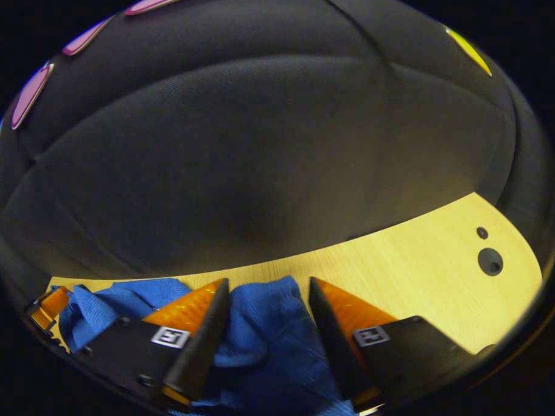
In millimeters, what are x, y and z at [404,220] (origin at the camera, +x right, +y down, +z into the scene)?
(187, 20, 242)

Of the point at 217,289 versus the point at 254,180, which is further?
the point at 254,180

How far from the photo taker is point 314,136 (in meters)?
0.130

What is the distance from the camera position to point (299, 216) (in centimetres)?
18.9

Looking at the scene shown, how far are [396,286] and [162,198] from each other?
10.01 inches

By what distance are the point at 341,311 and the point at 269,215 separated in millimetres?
114

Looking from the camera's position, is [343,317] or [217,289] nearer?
[343,317]

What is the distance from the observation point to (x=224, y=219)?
17.4 centimetres

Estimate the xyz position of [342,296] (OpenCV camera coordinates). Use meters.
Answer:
(0.045, 0.067, 0.113)

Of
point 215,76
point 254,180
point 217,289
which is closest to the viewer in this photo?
point 215,76

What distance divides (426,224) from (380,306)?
6.57 inches

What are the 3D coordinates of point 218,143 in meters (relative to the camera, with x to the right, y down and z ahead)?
(-0.040, -0.050, 0.122)

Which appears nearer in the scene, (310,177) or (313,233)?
(310,177)

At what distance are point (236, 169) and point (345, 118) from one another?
0.093m

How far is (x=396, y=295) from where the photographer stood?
0.526 ft

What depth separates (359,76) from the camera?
3.85 inches

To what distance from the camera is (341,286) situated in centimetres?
19.2

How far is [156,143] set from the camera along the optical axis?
0.110 meters

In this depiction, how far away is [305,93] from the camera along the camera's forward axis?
0.347ft

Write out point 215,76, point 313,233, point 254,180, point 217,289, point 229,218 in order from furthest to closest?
point 313,233 → point 229,218 → point 254,180 → point 217,289 → point 215,76

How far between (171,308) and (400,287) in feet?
0.710

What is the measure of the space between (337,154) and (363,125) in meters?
0.035

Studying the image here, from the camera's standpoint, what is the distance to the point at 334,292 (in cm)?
12.1
